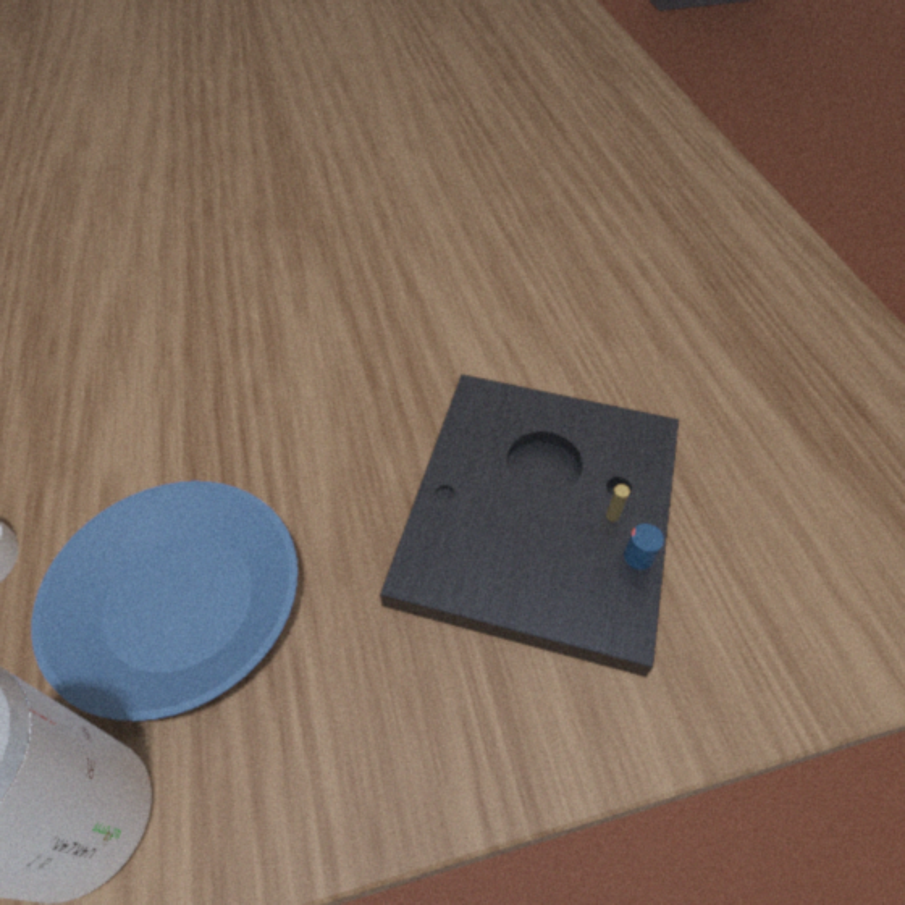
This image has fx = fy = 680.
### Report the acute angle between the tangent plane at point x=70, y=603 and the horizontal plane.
34 deg

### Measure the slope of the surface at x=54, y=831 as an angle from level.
90 deg

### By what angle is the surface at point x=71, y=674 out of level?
35 deg

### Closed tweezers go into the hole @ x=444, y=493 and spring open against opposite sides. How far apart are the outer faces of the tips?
12 millimetres

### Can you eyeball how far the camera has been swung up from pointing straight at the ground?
36 deg

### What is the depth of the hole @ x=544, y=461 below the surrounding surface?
11 millimetres

